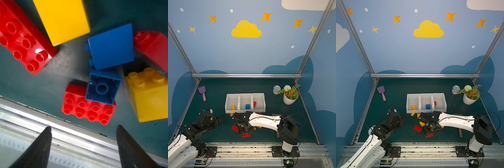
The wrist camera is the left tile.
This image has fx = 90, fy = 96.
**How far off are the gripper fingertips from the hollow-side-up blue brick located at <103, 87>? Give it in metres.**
0.049 metres

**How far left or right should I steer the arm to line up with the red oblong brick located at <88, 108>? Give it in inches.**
right 0.4 inches

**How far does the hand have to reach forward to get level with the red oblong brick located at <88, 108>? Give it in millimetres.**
28 millimetres

